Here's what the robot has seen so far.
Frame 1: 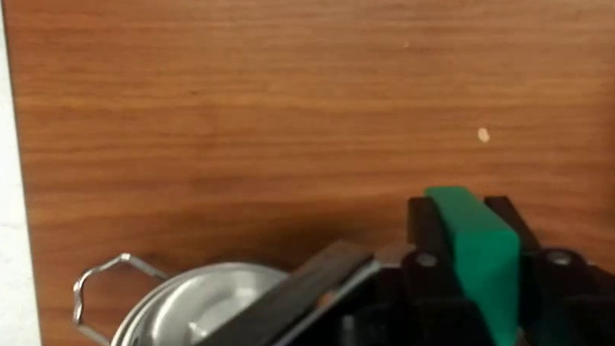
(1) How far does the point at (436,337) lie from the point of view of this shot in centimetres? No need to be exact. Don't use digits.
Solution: Nine centimetres.
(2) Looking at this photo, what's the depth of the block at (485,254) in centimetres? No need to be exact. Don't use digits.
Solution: Thirteen centimetres.
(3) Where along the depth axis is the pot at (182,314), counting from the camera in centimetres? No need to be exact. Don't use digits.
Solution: Twenty-one centimetres.
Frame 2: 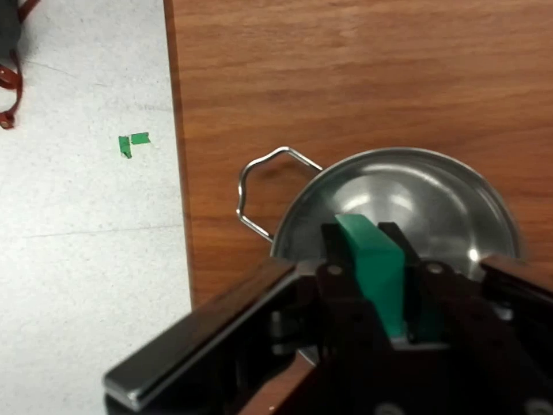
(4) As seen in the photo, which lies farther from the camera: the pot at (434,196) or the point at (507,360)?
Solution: The pot at (434,196).
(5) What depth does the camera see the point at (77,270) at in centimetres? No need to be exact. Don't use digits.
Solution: One hundred four centimetres.
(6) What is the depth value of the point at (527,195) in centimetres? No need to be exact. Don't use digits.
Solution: Nineteen centimetres.
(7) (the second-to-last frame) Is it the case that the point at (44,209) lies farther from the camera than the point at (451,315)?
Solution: Yes.
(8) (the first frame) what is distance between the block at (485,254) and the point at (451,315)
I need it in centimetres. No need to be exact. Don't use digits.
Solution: Four centimetres.
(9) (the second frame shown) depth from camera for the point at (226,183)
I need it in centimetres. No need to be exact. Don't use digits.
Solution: Twenty centimetres.
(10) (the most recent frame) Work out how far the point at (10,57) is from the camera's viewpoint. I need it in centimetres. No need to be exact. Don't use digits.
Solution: Ninety-seven centimetres.
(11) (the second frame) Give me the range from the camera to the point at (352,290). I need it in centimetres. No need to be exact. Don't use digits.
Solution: Eleven centimetres.
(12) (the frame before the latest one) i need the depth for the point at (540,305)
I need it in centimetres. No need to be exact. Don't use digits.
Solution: Eleven centimetres.
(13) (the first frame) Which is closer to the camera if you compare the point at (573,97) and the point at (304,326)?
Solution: The point at (304,326).
